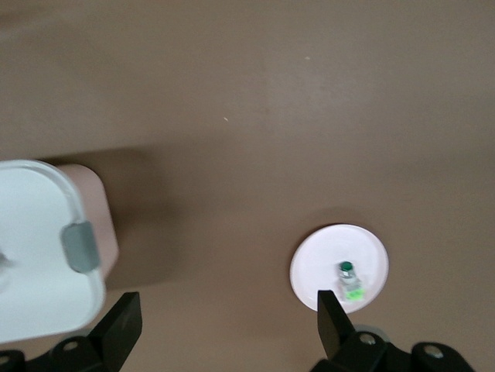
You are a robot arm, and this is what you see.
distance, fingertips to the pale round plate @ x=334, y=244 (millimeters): 436
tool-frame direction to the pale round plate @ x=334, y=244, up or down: down
